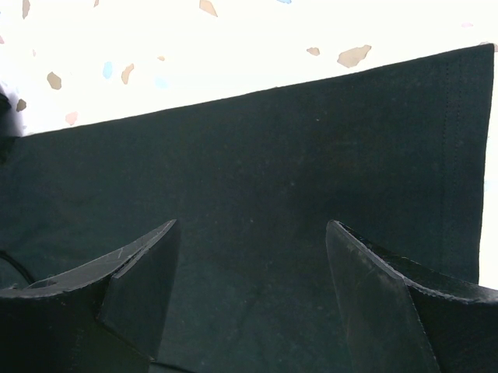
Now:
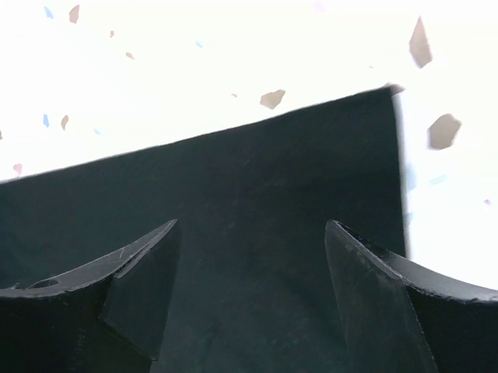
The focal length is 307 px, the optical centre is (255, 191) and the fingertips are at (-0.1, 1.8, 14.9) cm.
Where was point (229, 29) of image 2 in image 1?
out of view
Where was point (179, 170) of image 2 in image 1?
[240, 125]
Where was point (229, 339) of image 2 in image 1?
[272, 303]
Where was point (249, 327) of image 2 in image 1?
[295, 291]
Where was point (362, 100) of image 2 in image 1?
[456, 57]
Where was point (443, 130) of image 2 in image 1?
out of view
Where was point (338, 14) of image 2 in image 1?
out of view
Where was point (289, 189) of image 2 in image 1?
[358, 150]
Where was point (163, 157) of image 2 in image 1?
[225, 111]
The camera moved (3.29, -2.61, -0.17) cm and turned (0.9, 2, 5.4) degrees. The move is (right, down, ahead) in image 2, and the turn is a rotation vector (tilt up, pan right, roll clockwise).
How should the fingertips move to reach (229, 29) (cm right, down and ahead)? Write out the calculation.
Match in image 1: out of view, so can't triangulate
Depth by eye ≈ 17.7 cm
Right of the camera = (x - centre x) × depth / focal length = (229 - 255) × 17.7 / 307 = -1.5 cm
Down from the camera = (y - centre y) × depth / focal length = (29 - 191) × 17.7 / 307 = -9.3 cm
Offset = (right, down, depth) - fingertips = (-1.5, -9.3, 17.7) - (-0.1, 1.8, 14.9) = (-1.4, -11.1, 2.8) cm
Between the fingers? no
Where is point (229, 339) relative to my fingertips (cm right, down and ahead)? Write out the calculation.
Match in image 1: (272, 303)
Lens distortion: small
Corrected for the turn = (272, 303) rotated by (-0.9, -2, -5.4) degrees = (272, 307)
Parallax in x = 272 - 229 = 43 px
Pixels from centre = 272 - 255 = 17 px
Depth = (focal length × move right - pixels from centre × move ahead) / parallax = (307 × 3.29 - 17 × (-0.17)) / 43 = (1010.03 - (-2.89)) / 43 = 1012.92 / 43 = 23.6 cm
Right of the camera ≈ -2.0 cm
Down from the camera ≈ 11.5 cm
Offset = (right, down, depth) - fingertips = (-2.0, 11.5, 23.6) - (-0.1, 1.8, 14.9) = (-1.9, 9.7, 8.7) cm
Between the fingers? no
